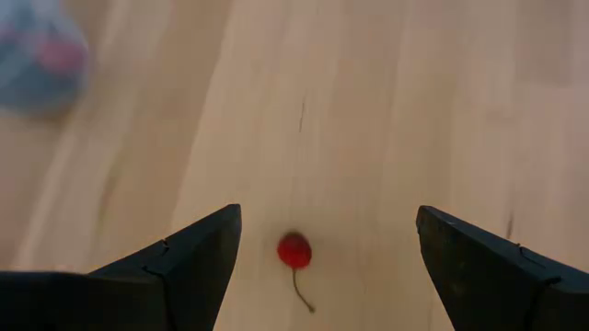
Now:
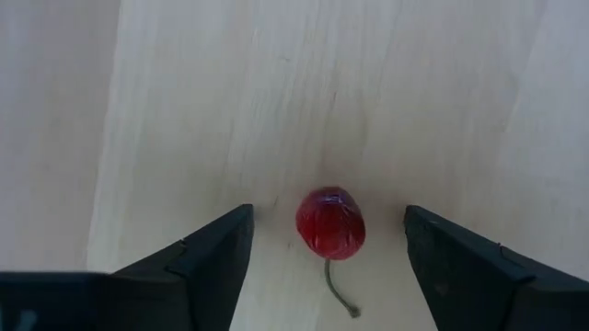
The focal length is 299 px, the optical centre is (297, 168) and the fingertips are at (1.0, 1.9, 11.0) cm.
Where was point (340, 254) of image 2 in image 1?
[299, 263]
